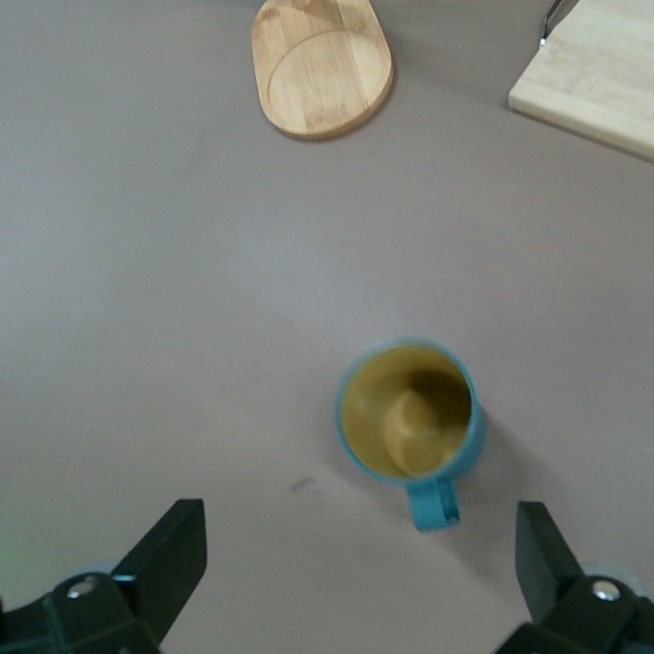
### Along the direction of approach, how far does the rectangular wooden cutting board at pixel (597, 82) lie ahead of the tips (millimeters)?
287 mm

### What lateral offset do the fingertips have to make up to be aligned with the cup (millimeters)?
21 mm to the right

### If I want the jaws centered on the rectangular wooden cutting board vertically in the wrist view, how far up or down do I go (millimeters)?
243 mm up

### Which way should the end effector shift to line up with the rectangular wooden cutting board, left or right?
right

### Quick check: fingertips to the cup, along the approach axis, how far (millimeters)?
228 mm

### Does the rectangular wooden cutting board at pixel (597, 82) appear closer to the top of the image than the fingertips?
yes

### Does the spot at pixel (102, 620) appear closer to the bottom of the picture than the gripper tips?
yes

